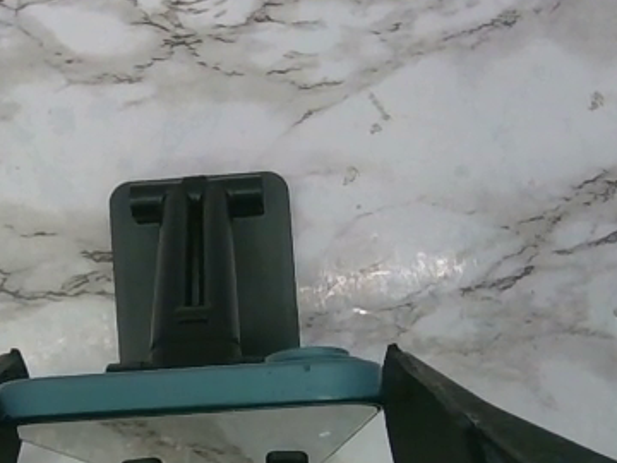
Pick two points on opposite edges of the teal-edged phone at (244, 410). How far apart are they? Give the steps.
Physical span ≈ 6.4 cm
Edges: (20, 429), (377, 400)
Apparent span = sqrt((377 - 20)^2 + (429 - 400)^2) = 358 px
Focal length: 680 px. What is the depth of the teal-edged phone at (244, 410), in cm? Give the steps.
Distance = focal length * physical span / apparent span = 680 * 6.4 / 358 = 12.2 cm
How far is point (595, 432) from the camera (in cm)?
26.6
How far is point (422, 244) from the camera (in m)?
0.268
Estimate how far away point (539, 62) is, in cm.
26.9
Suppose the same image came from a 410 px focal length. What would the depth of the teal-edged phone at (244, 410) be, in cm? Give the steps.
Distance = focal length * physical span / apparent span = 410 * 6.4 / 358 = 7.3 cm
